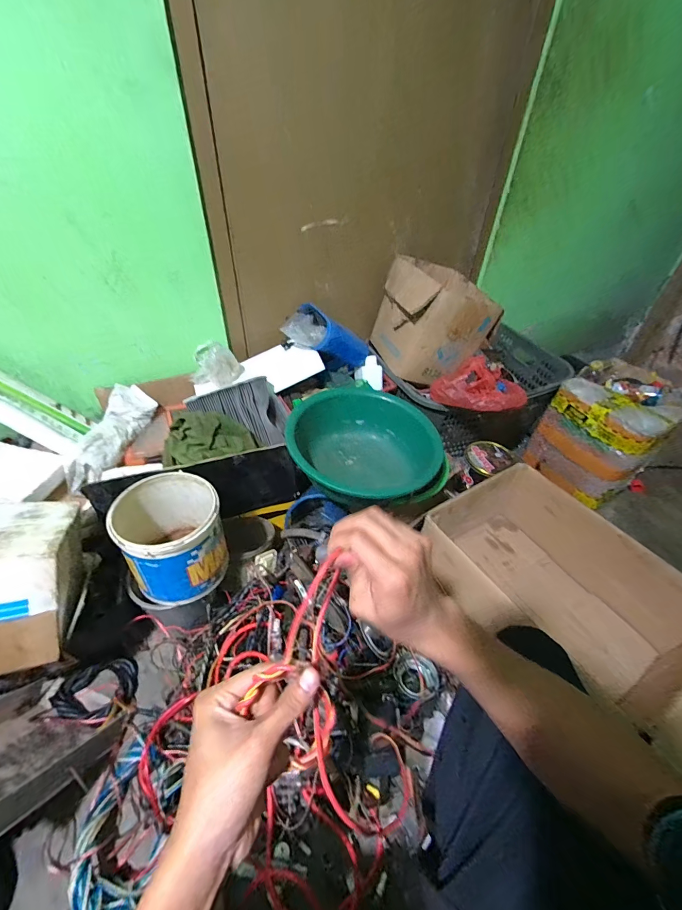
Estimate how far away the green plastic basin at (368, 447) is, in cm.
89.1
